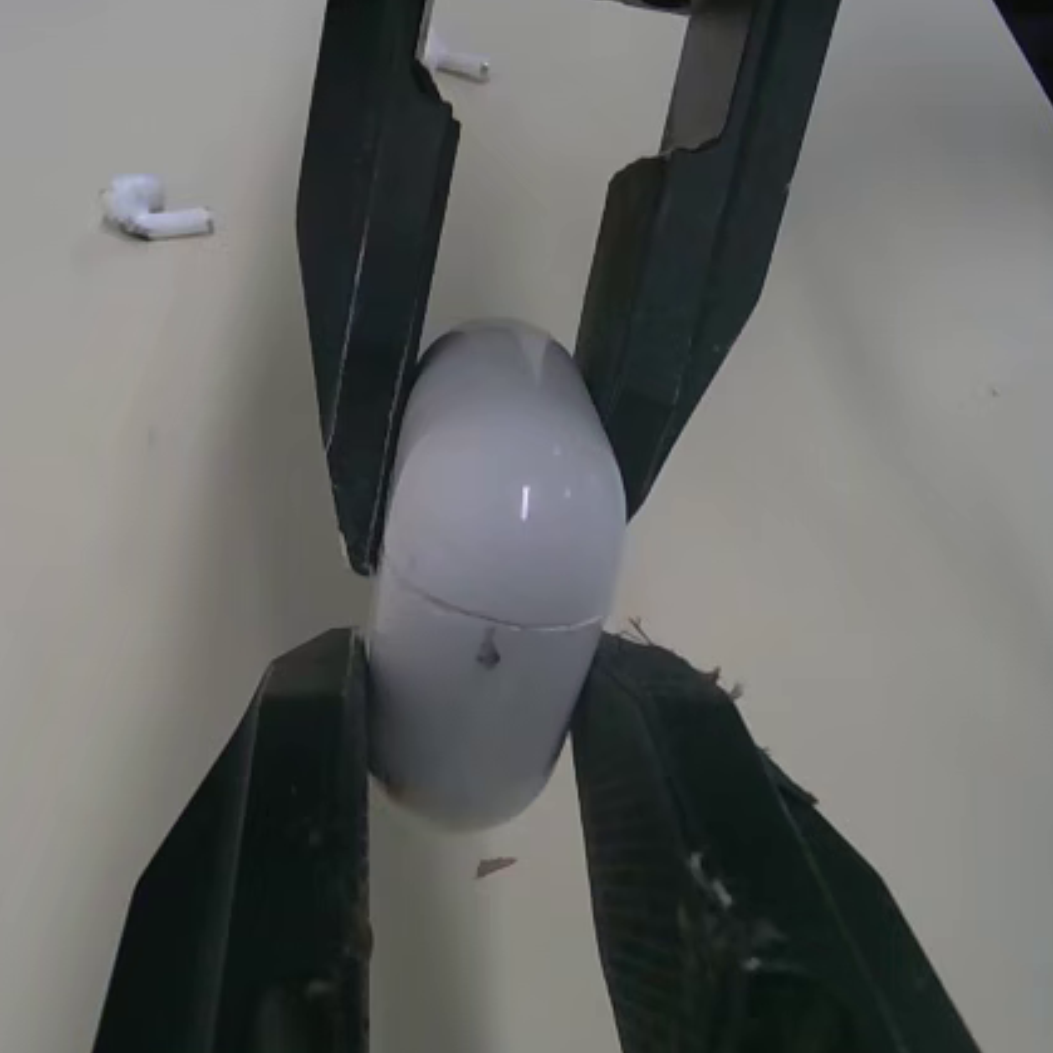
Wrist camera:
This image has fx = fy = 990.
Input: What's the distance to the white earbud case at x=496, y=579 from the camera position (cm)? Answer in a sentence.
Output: Looking through the camera, the white earbud case at x=496, y=579 is about 7.7 centimeters away.
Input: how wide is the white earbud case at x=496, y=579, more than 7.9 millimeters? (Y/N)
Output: Y.
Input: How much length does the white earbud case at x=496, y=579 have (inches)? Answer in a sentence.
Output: The overall length of the white earbud case at x=496, y=579 works out to 2.0 inches.
